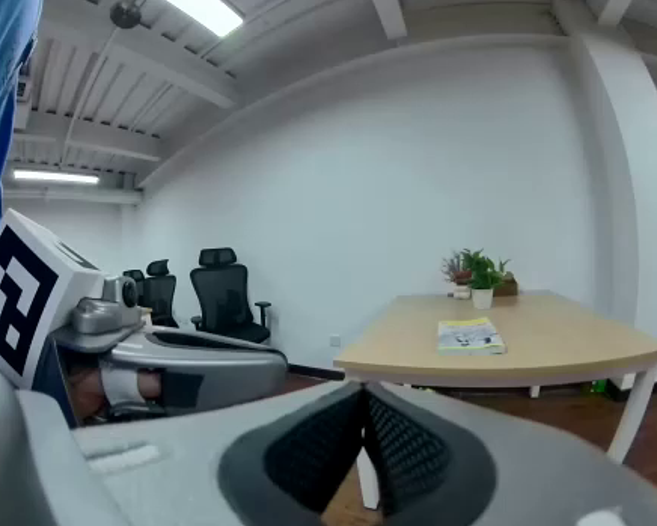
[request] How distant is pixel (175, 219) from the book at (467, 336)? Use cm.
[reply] 353.8 centimeters
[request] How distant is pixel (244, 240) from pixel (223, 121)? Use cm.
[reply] 136.1 centimeters
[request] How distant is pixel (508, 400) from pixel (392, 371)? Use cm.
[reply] 132.1 centimeters
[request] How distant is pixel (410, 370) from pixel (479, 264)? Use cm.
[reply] 66.2 centimeters
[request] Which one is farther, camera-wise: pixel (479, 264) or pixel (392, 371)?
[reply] pixel (479, 264)
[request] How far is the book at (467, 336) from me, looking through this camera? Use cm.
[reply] 59.7 centimeters
